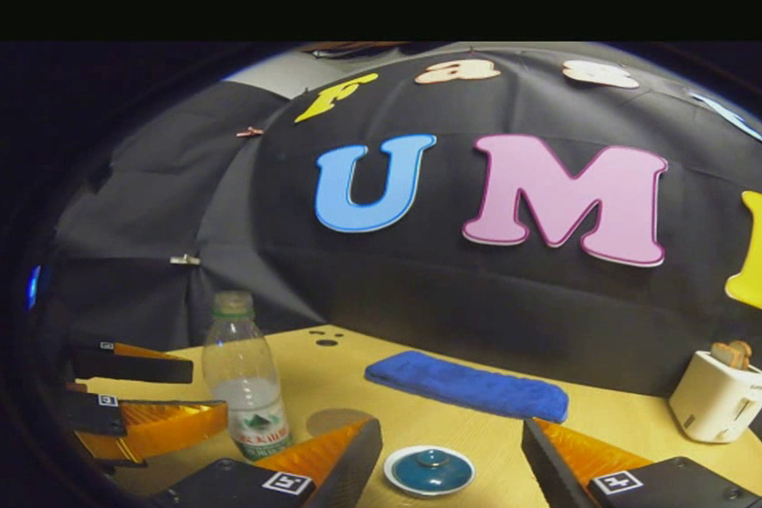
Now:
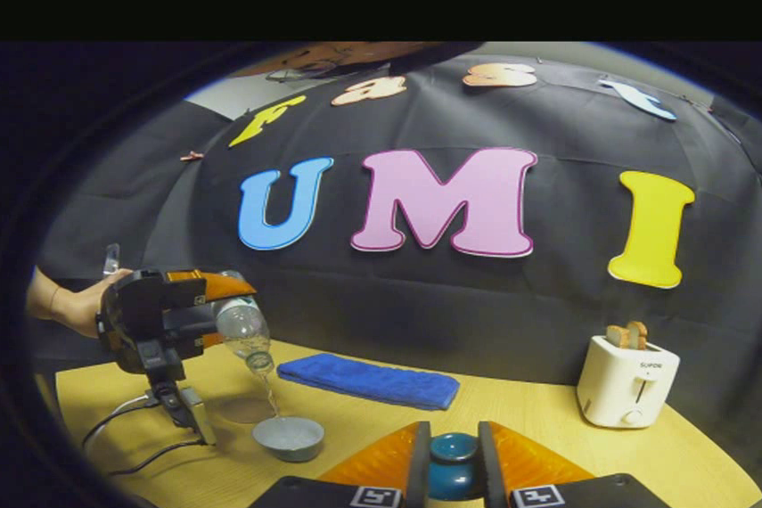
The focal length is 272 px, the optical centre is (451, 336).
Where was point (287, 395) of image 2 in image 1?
[385, 403]
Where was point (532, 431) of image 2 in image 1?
[643, 448]
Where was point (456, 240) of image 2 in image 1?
[587, 241]
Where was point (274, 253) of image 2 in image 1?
[363, 236]
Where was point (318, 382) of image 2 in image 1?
[418, 388]
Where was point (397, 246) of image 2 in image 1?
[520, 240]
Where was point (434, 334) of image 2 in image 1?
[548, 339]
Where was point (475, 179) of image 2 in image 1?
[607, 177]
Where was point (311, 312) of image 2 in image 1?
[403, 302]
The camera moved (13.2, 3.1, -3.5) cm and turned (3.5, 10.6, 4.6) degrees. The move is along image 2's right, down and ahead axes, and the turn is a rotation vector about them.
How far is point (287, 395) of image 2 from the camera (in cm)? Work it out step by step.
Same point in image 1: (385, 403)
Lens distortion: too large to triangulate
Estimated depth ≈ 39.2 cm
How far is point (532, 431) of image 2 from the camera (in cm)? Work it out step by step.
Same point in image 1: (643, 448)
Lens distortion: too large to triangulate
Estimated depth ≈ 35.9 cm
